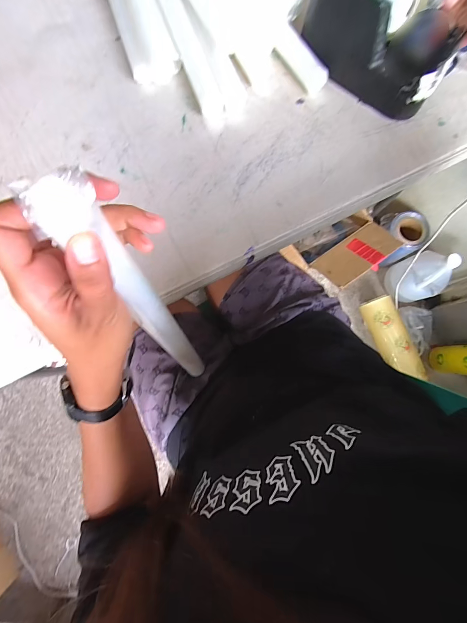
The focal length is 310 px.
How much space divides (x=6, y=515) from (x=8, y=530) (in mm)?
48

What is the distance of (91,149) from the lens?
396 millimetres

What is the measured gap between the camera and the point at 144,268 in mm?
370

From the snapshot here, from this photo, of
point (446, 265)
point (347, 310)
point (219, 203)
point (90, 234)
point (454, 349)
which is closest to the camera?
point (90, 234)

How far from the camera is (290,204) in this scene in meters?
0.397

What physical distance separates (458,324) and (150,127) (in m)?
1.125

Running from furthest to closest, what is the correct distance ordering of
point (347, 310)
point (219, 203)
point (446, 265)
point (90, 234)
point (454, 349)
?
point (347, 310) → point (454, 349) → point (446, 265) → point (219, 203) → point (90, 234)

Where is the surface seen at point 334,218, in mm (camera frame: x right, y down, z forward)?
(139, -127, 420)

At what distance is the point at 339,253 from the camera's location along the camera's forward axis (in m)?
0.910

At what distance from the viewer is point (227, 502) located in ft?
0.766

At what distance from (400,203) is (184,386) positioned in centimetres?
98.5

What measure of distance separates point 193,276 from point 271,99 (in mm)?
269

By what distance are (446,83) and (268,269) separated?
36.2cm

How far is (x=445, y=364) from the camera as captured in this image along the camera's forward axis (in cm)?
102.1

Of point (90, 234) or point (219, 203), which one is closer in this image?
point (90, 234)

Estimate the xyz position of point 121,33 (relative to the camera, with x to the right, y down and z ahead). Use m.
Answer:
(-0.150, -0.372, 0.411)

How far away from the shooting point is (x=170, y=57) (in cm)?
39.7

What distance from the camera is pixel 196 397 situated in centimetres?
49.1

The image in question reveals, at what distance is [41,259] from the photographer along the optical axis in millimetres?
168

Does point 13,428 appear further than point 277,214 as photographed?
Yes

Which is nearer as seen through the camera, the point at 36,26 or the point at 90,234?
the point at 90,234

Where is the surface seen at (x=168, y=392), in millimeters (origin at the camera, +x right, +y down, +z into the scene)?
(-104, 130, 495)

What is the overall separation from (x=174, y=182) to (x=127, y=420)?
28.9 cm
